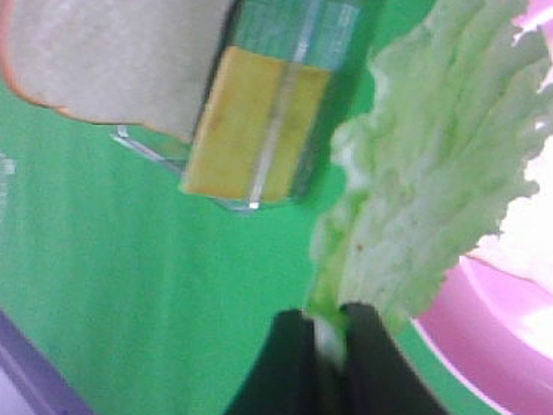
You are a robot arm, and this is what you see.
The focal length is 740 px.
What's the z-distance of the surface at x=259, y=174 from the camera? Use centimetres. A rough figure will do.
That's 39 cm.
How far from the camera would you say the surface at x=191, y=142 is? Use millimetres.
Somewhere near 476 mm.
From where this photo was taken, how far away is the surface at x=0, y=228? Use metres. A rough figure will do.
That's 0.65 m.
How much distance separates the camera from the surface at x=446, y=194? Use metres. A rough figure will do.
About 0.12 m from the camera.
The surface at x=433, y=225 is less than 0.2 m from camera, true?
Yes
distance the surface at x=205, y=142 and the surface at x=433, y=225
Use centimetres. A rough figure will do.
Roughly 25 cm in a straight line.
